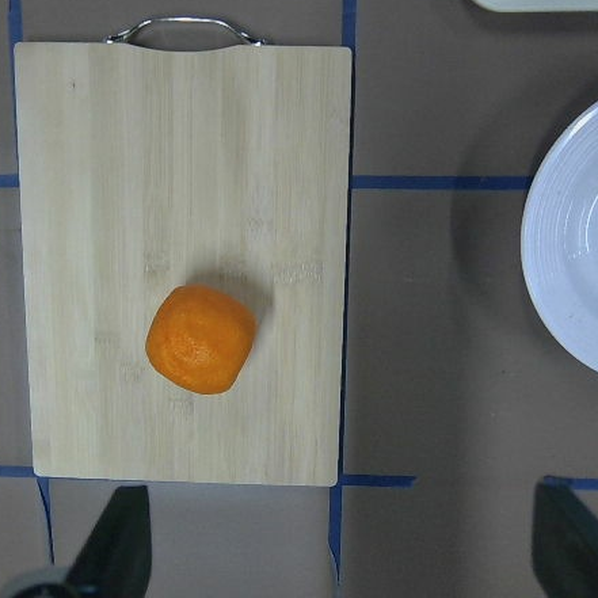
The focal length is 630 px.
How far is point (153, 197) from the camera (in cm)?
46.4
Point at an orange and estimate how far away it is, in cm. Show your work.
Position in the image: (204, 330)
Edge pixels: (177, 384), (222, 293)
Size in pixels = sqrt((222 - 177)^2 + (384 - 293)^2) = 102 px
Real size: about 6.8 cm
Distance = focal length * real size / size in pixels = 630 * 6.8 / 102 = 42.0 cm
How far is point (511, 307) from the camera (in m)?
0.481
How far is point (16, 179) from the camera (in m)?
0.471
